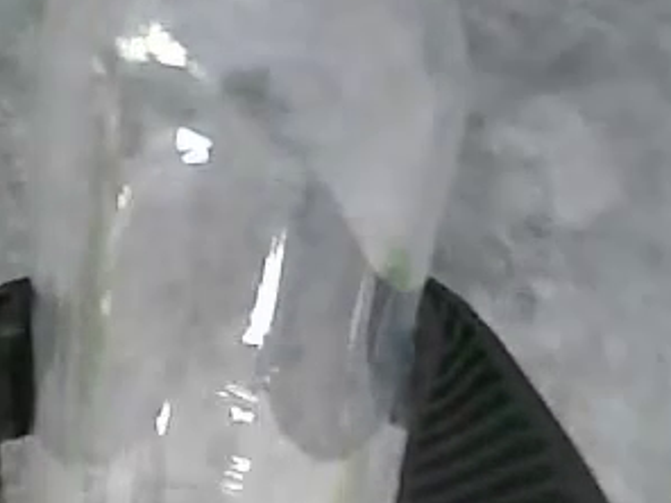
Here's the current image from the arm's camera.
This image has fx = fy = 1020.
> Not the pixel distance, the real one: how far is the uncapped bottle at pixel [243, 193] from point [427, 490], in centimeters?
5.3 centimeters
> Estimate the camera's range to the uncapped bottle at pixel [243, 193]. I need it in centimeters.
14.0 centimeters
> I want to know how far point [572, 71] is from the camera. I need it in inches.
6.3 inches
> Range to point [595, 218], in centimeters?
17.2 centimeters
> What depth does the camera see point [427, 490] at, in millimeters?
102 millimeters
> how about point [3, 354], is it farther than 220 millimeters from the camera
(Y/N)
N
